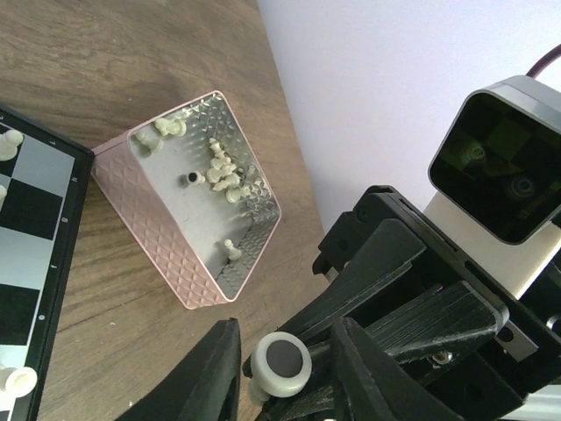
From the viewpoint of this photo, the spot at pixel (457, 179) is 5.1 inches away.
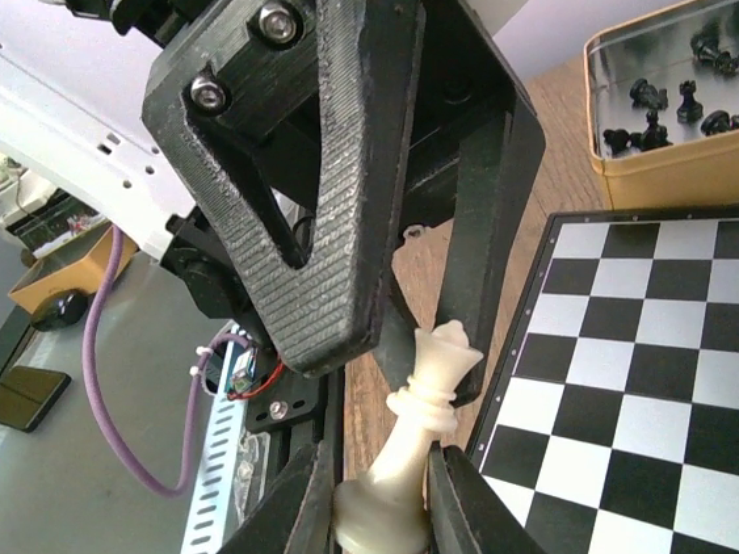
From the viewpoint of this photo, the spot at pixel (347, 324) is 2.7 inches away.
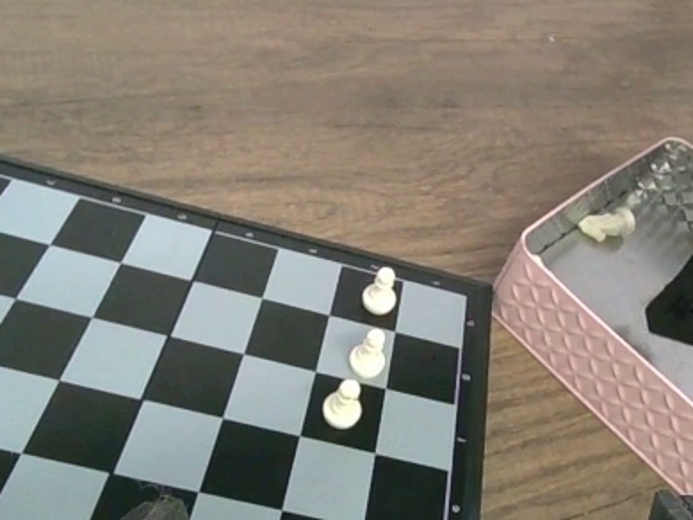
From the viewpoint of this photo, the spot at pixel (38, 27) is 17.5 inches away.
